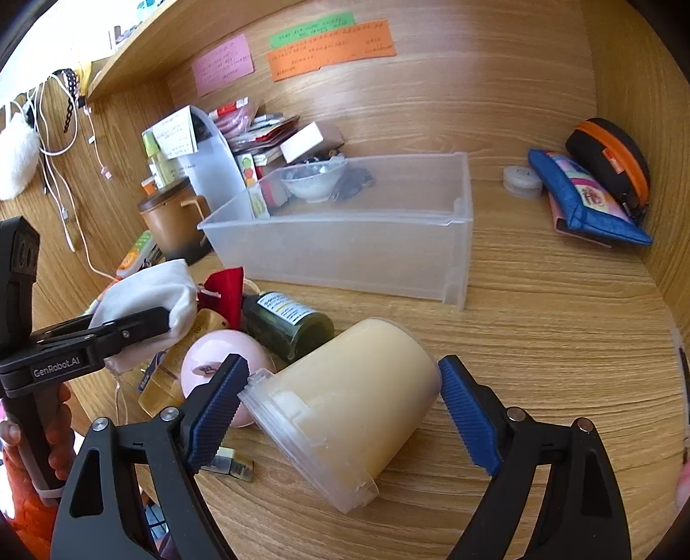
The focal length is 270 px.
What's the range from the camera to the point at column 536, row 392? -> 12.6 centimeters
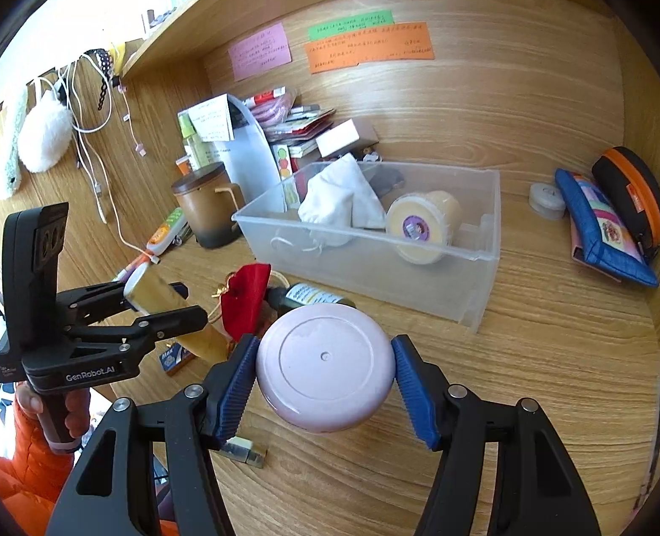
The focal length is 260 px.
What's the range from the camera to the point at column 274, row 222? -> 23.4 centimeters
